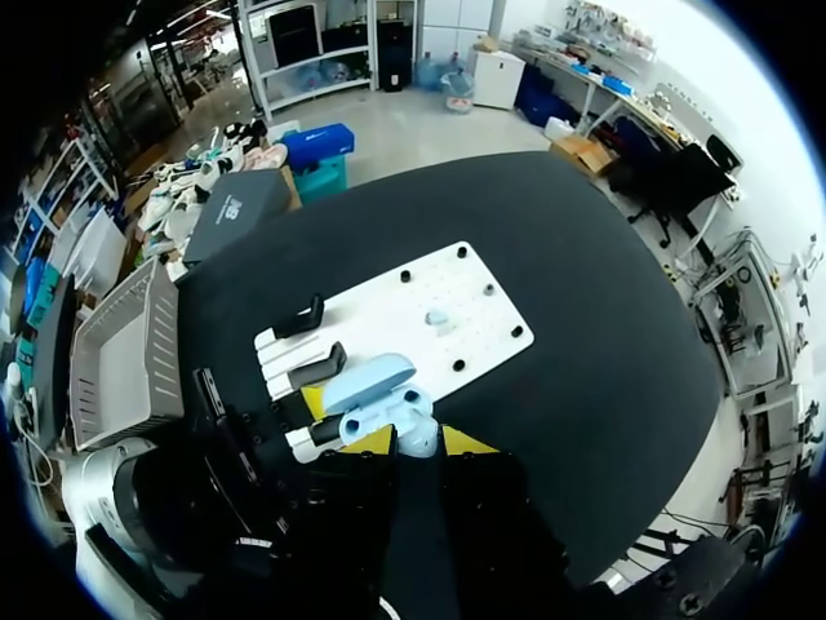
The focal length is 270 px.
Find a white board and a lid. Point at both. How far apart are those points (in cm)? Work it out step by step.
White board: at (377, 317), depth ≈ 30.3 cm
Lid: at (368, 381), depth ≈ 11.7 cm
Difference across the image ≈ 4.1 cm
Depth difference = 30.3 - 11.7 = 18.6 cm
Distance = √(difference across the image² + depth difference²) = √(4.1² + 18.6²) = 19.0 cm
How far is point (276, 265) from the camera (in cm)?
33.6
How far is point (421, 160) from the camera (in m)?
1.566
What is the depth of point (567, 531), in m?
0.221
